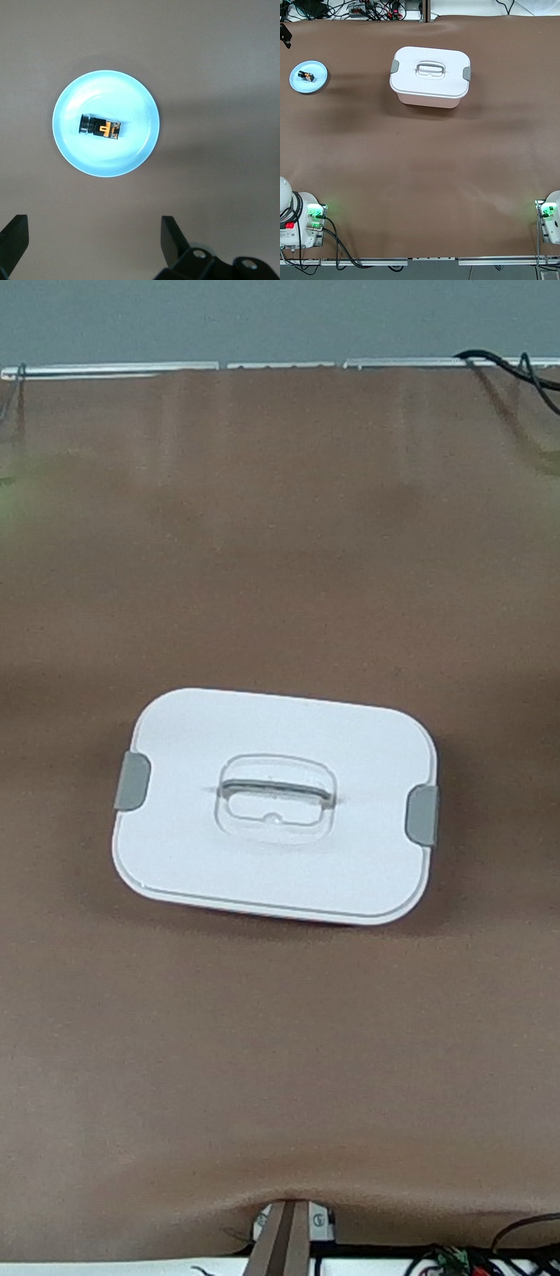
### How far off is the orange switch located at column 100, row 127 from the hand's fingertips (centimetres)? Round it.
23 centimeters

